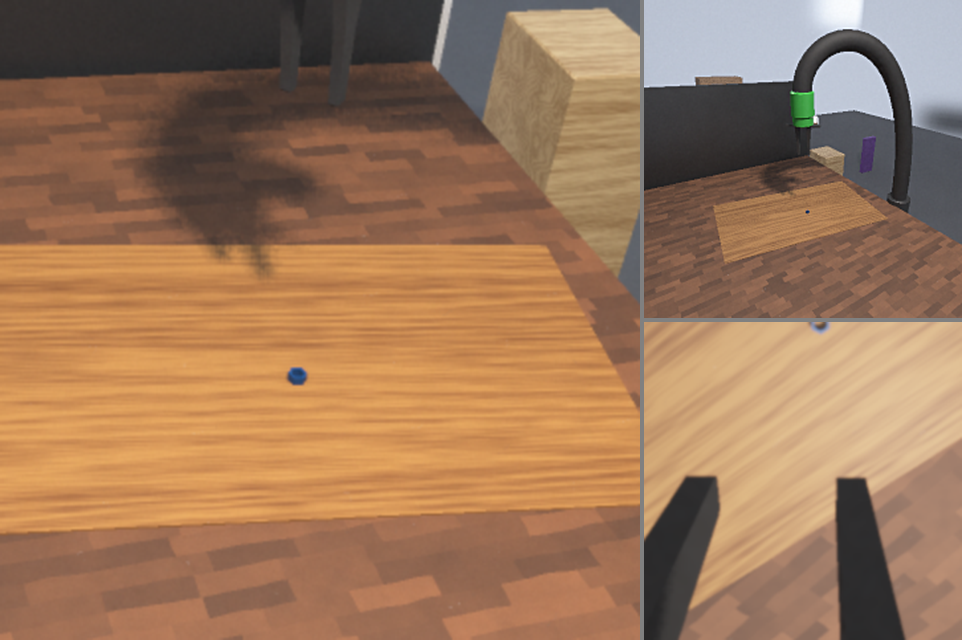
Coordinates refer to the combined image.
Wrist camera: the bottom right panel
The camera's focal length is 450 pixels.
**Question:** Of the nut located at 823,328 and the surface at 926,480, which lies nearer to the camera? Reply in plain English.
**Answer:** The nut located at 823,328 is nearer.

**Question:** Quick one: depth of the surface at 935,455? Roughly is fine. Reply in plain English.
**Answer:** I'd say 0.36 m.

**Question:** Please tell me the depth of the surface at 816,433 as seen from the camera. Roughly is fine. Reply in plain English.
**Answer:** Around 0.35 m.

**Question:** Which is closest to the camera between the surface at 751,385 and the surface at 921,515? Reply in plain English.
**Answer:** The surface at 751,385, it seems.

